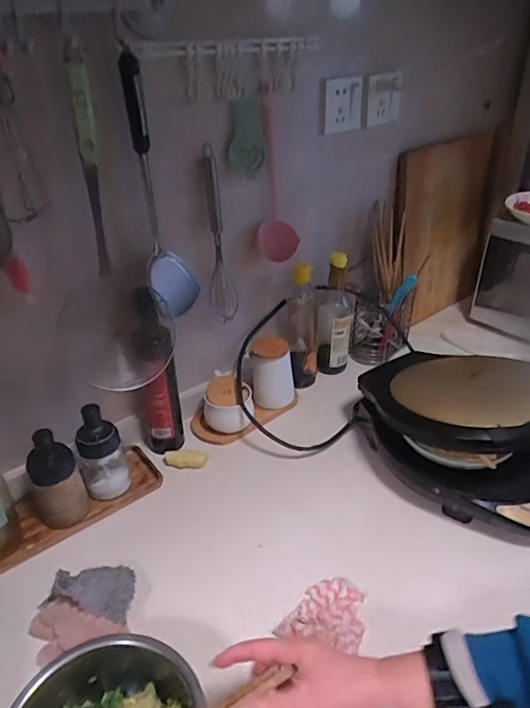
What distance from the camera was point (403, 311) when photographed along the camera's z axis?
999 mm

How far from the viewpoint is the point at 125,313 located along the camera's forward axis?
27.61 inches

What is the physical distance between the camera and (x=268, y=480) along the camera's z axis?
0.78 meters

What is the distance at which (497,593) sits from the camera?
2.048 feet

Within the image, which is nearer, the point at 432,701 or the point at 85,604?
the point at 432,701

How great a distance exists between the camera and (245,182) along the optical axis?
758mm

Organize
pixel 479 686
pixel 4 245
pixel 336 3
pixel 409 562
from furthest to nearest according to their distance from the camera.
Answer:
pixel 336 3 → pixel 409 562 → pixel 4 245 → pixel 479 686

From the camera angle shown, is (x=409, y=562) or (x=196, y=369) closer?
(x=409, y=562)

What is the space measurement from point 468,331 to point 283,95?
725mm

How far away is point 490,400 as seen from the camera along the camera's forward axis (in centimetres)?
72.3

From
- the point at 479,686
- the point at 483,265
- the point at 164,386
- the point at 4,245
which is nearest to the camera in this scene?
the point at 479,686

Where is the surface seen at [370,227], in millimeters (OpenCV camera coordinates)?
(203, -243, 956)

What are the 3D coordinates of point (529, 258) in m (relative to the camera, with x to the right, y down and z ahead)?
(0.596, -0.214, 1.123)

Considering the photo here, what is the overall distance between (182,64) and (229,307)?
1.175 feet

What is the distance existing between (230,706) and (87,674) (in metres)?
0.20

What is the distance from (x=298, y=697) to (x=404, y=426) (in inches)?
14.89

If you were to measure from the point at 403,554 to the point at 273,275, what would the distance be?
481 mm

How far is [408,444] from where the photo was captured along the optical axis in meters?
0.72

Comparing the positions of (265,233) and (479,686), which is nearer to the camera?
(479,686)

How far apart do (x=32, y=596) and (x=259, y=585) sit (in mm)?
282

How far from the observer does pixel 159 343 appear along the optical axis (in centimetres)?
73.0

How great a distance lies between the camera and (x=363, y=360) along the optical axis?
1.05 meters

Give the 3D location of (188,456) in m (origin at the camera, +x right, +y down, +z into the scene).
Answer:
(-0.125, 0.166, 0.809)
